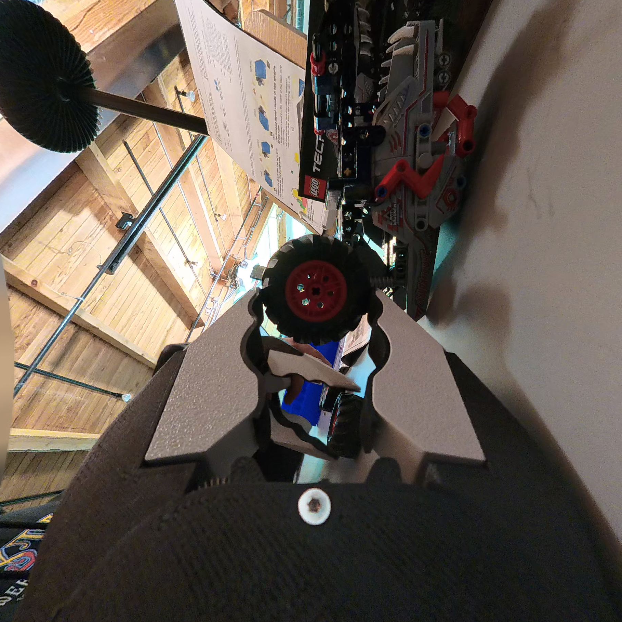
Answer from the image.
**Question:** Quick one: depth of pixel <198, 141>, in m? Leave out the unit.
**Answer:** 3.78

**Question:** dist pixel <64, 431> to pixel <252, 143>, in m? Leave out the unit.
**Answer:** 4.42

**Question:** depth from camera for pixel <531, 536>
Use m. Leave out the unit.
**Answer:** 0.05

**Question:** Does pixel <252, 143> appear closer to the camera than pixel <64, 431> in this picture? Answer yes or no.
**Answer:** Yes.

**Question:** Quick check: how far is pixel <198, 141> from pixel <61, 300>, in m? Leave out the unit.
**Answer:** 2.60

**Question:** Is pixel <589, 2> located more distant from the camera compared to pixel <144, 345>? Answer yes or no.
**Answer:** No.

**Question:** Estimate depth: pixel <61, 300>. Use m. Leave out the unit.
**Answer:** 2.70

